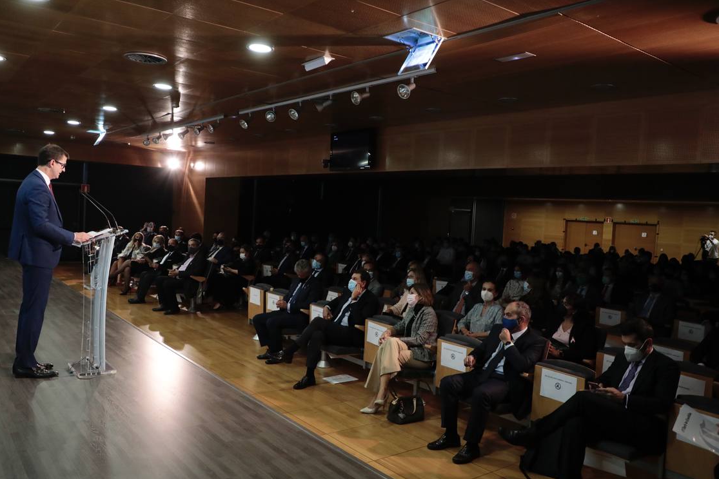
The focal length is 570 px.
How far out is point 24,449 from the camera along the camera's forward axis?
3439 mm

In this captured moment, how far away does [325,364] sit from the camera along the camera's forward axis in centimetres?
625

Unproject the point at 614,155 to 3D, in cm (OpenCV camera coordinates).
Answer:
(303, -99, 681)

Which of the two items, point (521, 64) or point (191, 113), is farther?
point (191, 113)

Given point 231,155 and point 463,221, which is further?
point 463,221

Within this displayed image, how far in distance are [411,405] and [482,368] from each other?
70 centimetres

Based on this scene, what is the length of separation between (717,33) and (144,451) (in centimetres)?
486

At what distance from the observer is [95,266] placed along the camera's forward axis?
4.84m

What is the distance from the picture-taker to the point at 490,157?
815 cm

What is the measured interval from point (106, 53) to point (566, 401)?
17.2 ft

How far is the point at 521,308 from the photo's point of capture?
171 inches

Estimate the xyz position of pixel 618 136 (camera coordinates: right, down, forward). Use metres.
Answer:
(3.06, -1.22, 6.79)

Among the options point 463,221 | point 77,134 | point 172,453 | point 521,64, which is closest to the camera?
point 172,453

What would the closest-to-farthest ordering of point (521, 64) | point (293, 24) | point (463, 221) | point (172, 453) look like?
point (172, 453)
point (293, 24)
point (521, 64)
point (463, 221)

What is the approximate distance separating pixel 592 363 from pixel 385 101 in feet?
14.1

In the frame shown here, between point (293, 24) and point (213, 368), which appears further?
point (213, 368)

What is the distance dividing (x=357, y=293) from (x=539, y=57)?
9.37 ft

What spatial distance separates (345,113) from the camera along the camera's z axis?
28.4 feet

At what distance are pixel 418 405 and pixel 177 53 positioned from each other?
3.99 m

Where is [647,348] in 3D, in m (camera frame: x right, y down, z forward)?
(1.88, 0.71, 3.73)

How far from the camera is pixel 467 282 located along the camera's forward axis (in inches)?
264

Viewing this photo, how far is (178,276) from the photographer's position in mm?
9176

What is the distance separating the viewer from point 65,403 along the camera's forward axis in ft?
14.0
